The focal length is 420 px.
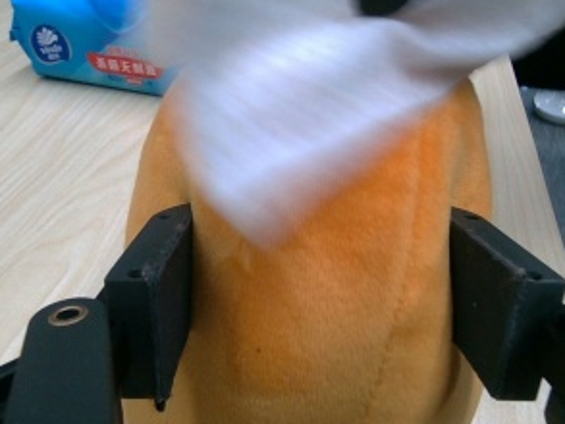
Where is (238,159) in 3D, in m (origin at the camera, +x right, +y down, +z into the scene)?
(-0.009, -0.011, 0.086)

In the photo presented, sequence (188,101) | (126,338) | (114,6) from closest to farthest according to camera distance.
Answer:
(126,338) < (188,101) < (114,6)

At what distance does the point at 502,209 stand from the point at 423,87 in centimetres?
16.6

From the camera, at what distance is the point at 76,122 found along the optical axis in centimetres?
28.4

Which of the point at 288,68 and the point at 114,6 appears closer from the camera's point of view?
the point at 288,68

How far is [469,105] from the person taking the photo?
0.098 metres

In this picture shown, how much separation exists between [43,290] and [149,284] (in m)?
0.153

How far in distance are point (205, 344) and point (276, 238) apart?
27 mm

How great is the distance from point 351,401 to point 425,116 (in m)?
0.058

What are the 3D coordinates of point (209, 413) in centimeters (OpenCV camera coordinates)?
(-1.4, 4.0, 8.3)

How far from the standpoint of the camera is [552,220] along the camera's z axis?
0.220 meters

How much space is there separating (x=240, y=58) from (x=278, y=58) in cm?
1.2

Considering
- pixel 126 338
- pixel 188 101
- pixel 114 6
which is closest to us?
pixel 126 338

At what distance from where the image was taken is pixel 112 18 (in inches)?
10.77

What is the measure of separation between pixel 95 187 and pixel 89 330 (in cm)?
19.5

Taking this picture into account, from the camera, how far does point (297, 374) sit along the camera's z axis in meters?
0.076

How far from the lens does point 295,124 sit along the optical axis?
85 mm

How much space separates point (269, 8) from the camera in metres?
0.106

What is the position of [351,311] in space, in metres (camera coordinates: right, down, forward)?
(0.013, 0.018, 0.077)

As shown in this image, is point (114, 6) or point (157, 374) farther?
point (114, 6)

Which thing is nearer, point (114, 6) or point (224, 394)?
point (224, 394)

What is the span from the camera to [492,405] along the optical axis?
15.3 centimetres

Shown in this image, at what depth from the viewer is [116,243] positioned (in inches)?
8.18
